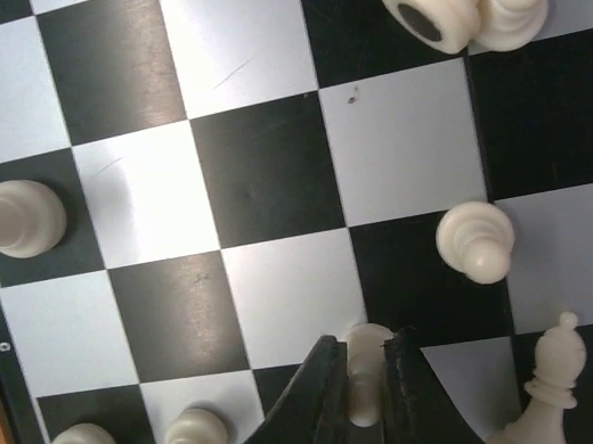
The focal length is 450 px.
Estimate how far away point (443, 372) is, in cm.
10.5
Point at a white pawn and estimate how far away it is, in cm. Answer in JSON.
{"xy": [196, 438], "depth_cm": 10.9}
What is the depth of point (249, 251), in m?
0.107
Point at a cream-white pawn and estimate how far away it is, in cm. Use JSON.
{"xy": [366, 337], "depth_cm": 10.2}
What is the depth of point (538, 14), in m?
0.086
